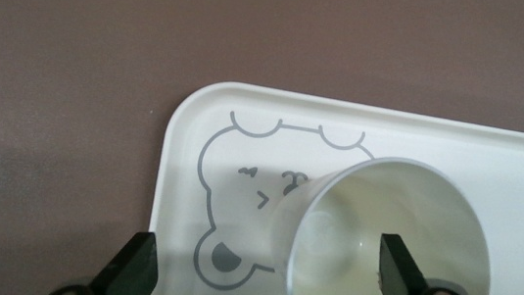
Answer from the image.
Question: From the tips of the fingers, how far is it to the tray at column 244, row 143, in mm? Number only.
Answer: 61

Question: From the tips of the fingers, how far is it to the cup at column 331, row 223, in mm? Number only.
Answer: 53

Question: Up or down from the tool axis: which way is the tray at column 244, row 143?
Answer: up

